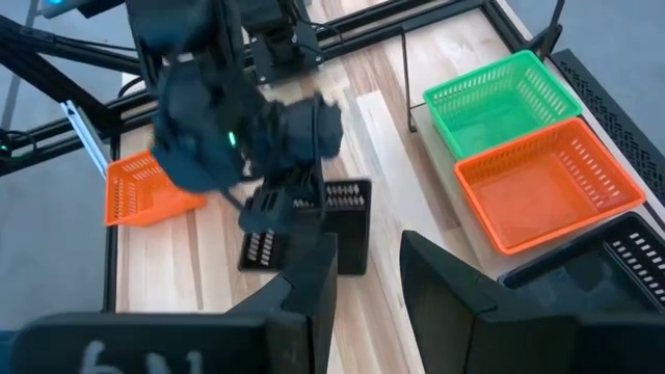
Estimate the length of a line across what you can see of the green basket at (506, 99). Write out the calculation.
Actual size ≈ 16.0 cm
Edges: (438, 129), (556, 80)
Size in the image = √((556 − 438)² + (129 − 80)²) = 128 px
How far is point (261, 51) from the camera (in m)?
0.633
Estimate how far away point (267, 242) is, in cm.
48.4
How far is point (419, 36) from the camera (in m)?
0.609
